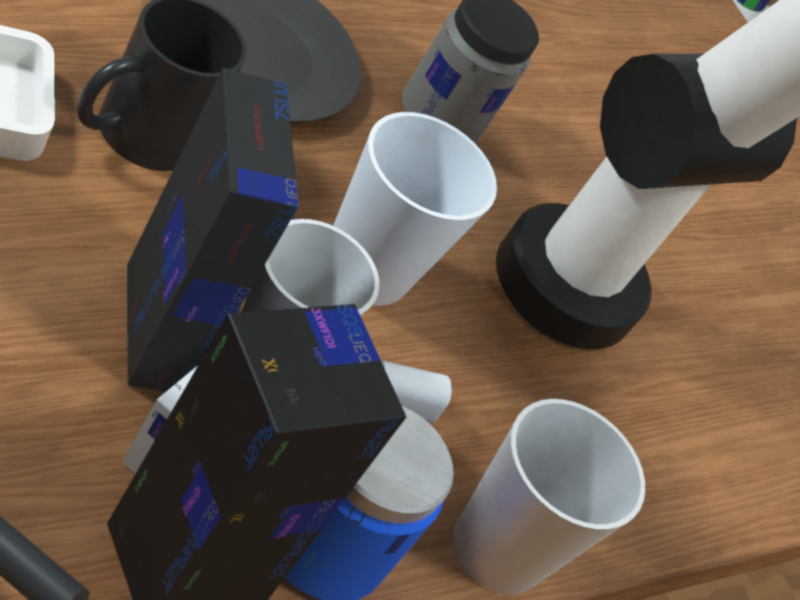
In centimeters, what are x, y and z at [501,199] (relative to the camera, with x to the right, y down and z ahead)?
(7.7, -7.6, 121.5)

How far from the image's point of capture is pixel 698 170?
3.338ft

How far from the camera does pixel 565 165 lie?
4.184 ft

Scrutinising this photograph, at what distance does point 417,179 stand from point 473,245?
9.8 cm

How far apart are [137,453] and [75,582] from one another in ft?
0.46

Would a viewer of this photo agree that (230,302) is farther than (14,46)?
No

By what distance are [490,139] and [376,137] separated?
0.23 metres

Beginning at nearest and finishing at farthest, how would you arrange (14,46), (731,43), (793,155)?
(731,43)
(14,46)
(793,155)

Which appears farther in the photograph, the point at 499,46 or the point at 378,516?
the point at 499,46

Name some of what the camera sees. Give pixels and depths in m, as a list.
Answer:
- box (255, 455): 0.745 m

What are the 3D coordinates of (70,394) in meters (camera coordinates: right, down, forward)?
(-0.191, 0.055, 0.937)

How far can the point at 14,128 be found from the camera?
101.1 cm

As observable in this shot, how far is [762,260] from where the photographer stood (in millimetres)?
1309

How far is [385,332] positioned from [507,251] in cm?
12.5

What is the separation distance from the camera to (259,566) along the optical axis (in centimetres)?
84.8

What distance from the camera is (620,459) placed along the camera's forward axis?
0.96 metres

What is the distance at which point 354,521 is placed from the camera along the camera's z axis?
2.826ft

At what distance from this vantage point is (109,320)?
0.98 meters
